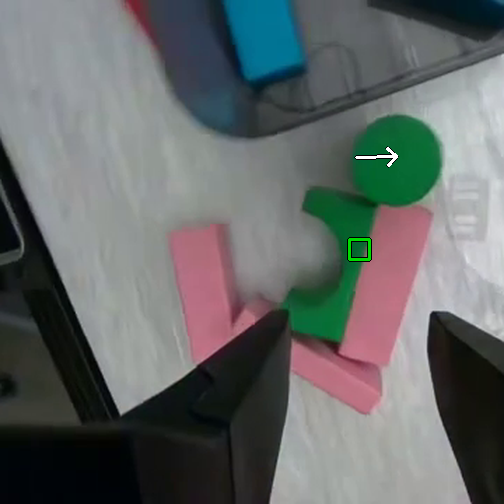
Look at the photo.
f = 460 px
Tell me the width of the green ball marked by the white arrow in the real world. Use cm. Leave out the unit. 2.8
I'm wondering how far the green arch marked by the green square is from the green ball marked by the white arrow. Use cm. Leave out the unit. 5.8
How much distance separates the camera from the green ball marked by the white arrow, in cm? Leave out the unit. 14.5
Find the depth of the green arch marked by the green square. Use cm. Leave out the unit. 19.4
